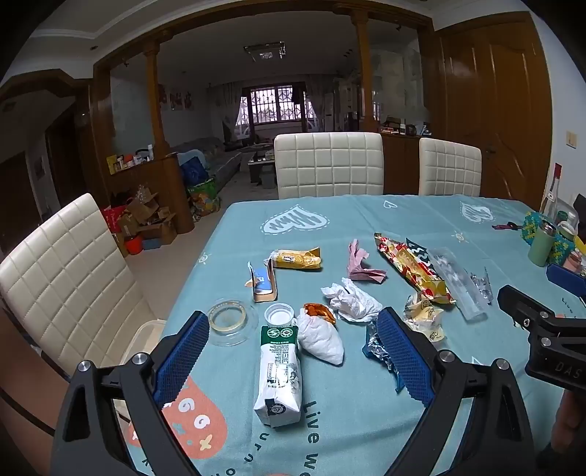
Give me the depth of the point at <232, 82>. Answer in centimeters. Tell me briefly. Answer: The range from the camera to the point at <232, 82> is 452.8 cm.
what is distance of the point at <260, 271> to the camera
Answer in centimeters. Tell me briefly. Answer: From where the picture was taken, the point at <260, 271> is about 40.5 cm away.
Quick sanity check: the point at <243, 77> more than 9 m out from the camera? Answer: no
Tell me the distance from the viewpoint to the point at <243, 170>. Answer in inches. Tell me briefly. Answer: The z-distance from the camera to the point at <243, 170> is 170.7 in.
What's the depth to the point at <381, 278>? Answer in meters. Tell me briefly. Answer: The camera is separated from the point at <381, 278> by 0.355 m.
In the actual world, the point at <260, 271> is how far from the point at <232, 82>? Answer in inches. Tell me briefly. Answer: The distance separating the point at <260, 271> and the point at <232, 82> is roughly 243.7 in.
